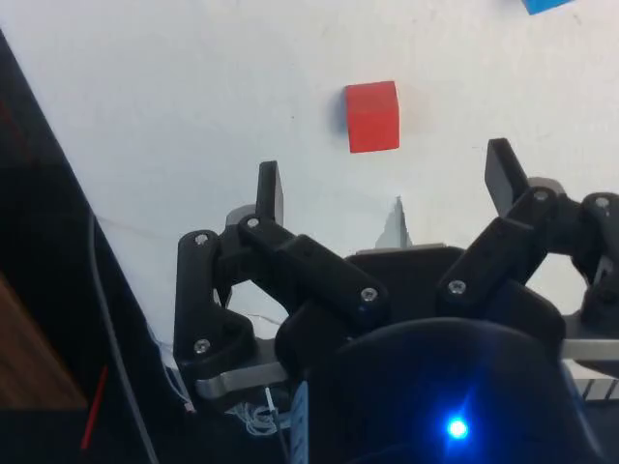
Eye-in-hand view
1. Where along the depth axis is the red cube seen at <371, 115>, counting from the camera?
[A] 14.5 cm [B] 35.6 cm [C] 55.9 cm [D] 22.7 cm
[C]
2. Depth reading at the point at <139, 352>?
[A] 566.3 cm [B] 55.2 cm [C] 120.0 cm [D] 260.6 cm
[C]
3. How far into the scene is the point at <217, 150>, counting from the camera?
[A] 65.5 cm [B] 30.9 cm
[A]
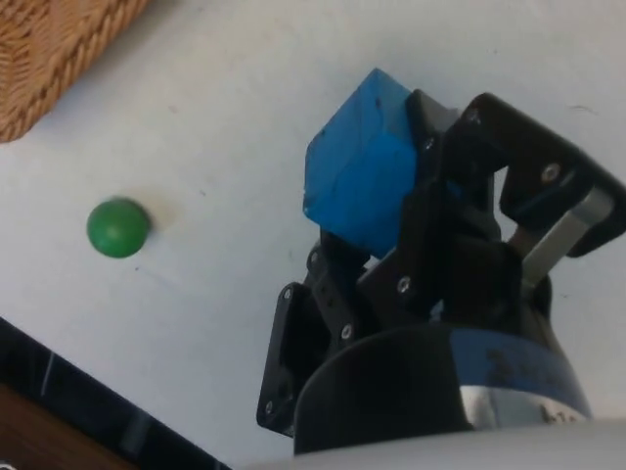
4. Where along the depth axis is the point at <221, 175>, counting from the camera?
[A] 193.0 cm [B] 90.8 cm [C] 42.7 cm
[C]
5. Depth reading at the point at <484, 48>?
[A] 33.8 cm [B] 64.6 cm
[A]
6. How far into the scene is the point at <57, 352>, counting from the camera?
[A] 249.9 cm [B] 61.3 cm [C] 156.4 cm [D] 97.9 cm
[B]
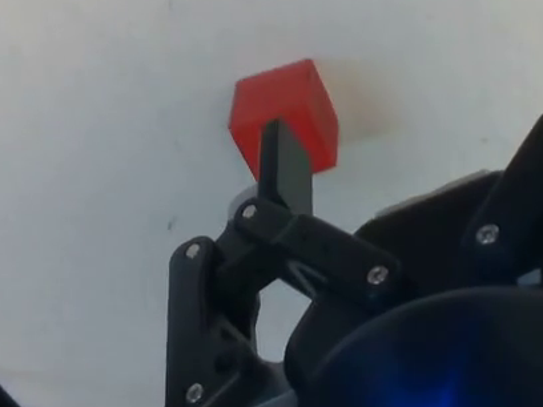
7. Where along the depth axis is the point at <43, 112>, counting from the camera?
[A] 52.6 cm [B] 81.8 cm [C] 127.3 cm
[A]
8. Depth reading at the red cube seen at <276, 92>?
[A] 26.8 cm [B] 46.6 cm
[B]
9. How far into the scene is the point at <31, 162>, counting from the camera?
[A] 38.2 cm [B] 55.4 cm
[B]
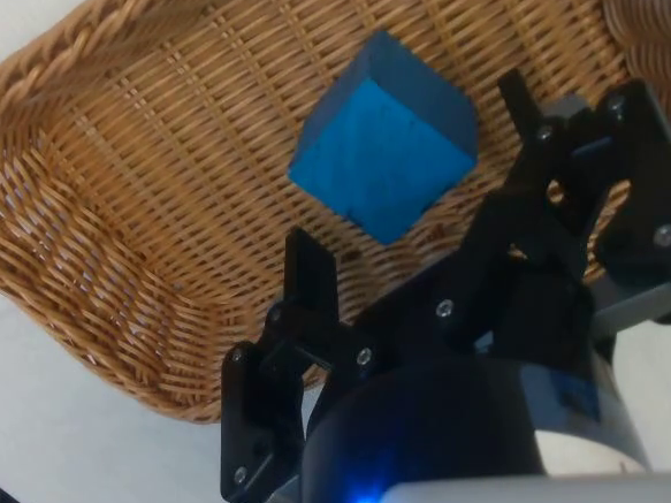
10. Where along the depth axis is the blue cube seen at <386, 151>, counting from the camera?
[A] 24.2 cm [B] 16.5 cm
[A]
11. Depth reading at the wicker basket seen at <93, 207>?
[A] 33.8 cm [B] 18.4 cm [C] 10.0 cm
[A]
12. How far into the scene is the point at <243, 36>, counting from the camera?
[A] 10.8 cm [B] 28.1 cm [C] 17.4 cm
[B]
